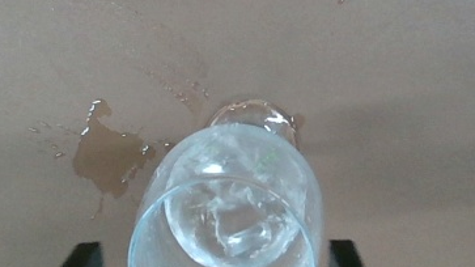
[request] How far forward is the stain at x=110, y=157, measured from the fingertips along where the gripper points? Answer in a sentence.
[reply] It's 20.8cm.
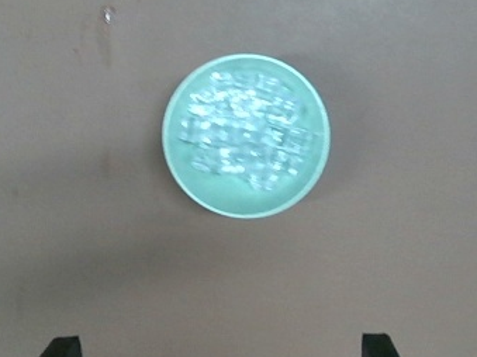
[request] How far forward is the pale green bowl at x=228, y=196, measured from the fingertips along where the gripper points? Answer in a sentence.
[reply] It's 31.5cm.
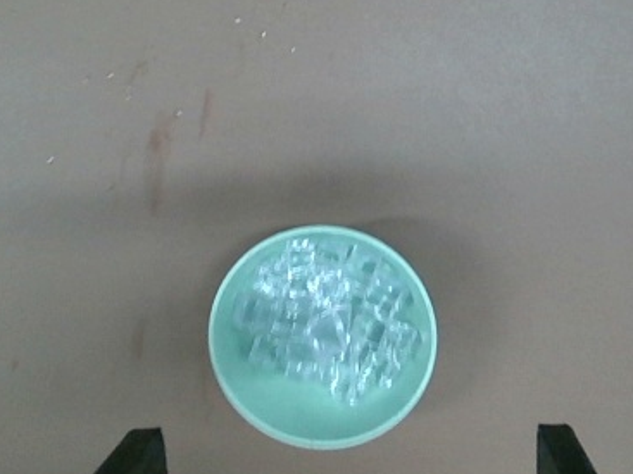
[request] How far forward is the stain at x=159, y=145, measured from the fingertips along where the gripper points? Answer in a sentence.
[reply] It's 27.9cm.
